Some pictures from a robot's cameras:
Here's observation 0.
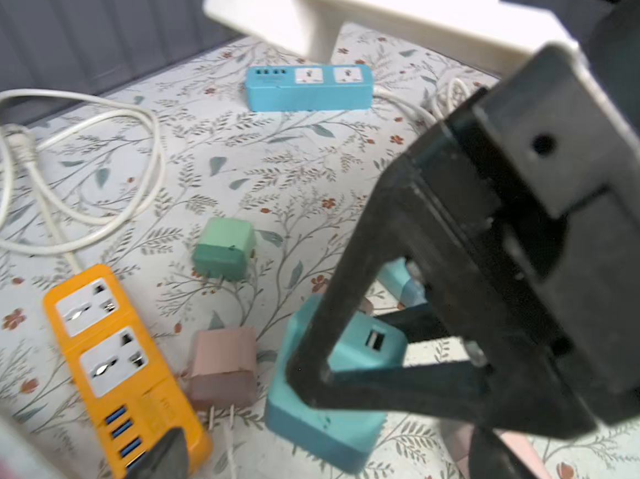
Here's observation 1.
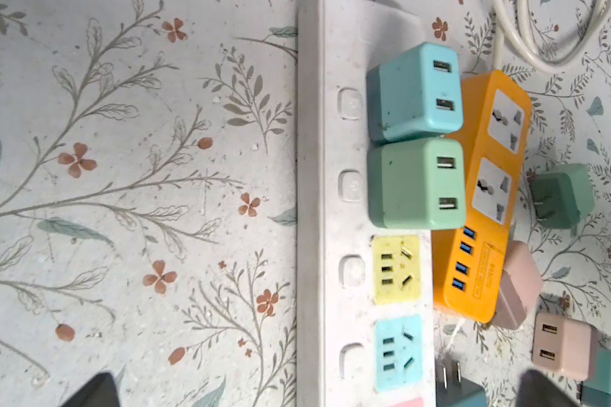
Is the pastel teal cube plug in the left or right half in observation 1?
Right

